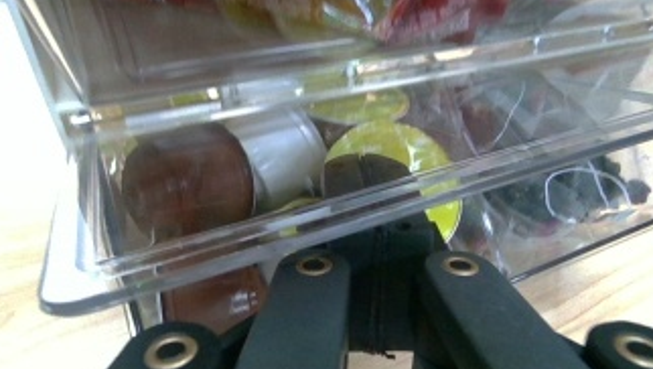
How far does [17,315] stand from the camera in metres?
0.204

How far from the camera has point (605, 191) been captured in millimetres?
218

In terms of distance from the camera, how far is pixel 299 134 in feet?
0.567

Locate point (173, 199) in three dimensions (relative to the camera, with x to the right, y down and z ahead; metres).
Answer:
(-0.054, 0.005, 0.155)

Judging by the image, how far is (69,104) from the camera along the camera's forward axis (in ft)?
0.397

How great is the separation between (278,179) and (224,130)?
0.028 metres

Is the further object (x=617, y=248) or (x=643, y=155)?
(x=617, y=248)

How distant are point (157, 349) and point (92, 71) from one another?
3.65 inches

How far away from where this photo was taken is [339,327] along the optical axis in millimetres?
62

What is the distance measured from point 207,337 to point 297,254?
2.6cm

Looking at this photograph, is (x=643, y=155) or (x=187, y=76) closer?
(x=187, y=76)

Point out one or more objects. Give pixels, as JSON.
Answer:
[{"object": "clear drawer", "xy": [207, 256]}]

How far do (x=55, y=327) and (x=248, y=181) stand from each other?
124 mm

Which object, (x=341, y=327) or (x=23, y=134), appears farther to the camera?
(x=23, y=134)

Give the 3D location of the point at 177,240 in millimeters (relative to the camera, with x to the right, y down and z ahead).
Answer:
(-50, 19, 148)

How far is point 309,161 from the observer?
6.86 inches

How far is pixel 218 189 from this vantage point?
0.162 meters

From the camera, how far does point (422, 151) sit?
0.174 m
